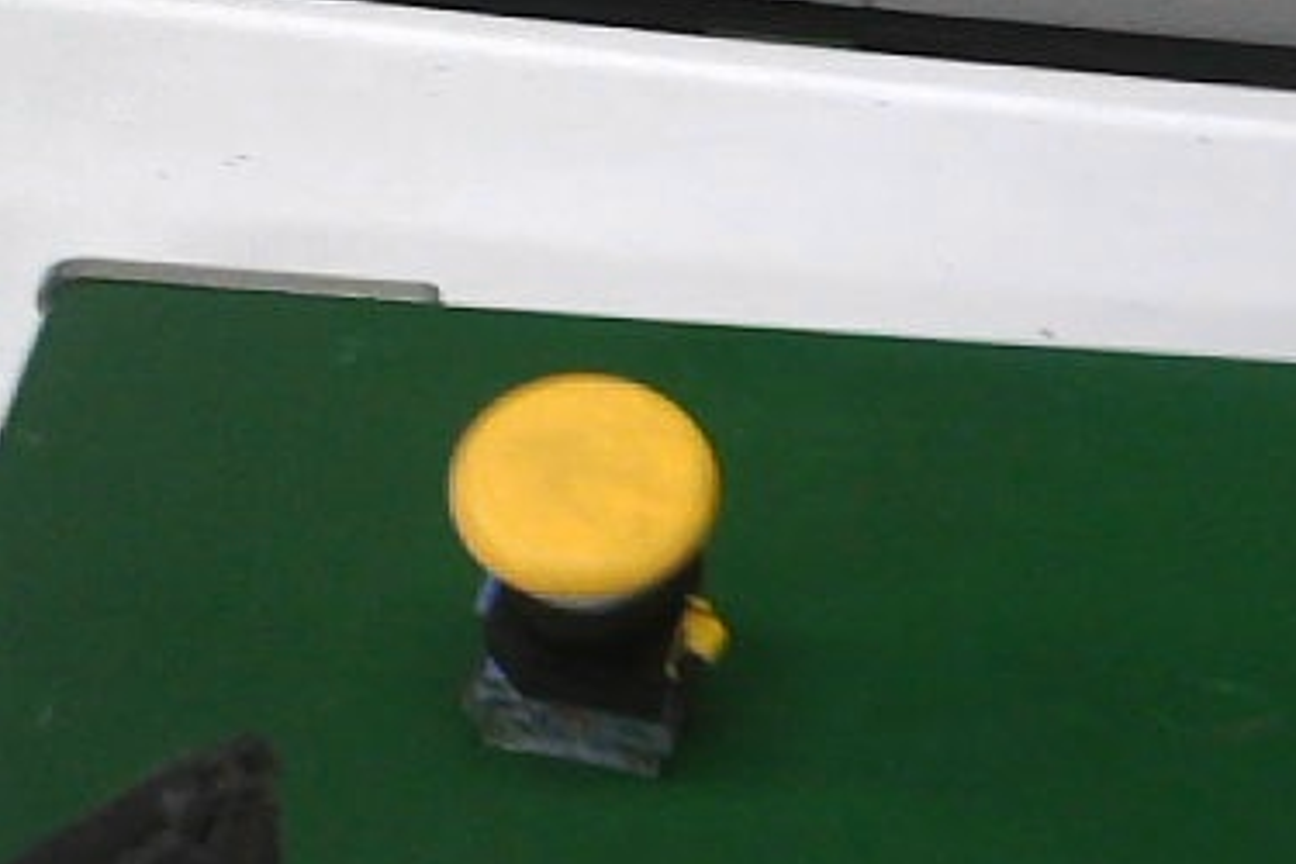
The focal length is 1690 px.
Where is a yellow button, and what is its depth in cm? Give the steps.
Pixel: (585, 478)
Edges: (451, 487), (720, 487)
Size in pixels = 720 - 451 = 269 px
Actual size ≈ 3.8 cm
Distance = focal length · actual size / size in pixels = 1690 · 3.8 / 269 = 23.9 cm
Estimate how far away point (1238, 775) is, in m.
0.310
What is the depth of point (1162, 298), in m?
0.461
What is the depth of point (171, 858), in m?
0.086
